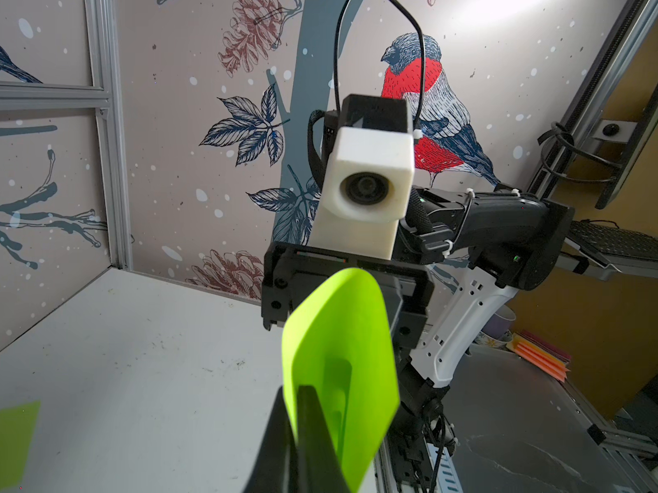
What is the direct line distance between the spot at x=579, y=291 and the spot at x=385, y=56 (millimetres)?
813 mm
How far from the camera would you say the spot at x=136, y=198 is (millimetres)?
700 mm
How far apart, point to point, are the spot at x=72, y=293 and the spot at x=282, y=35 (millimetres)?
756 mm
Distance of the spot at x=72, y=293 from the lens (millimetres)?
631 mm
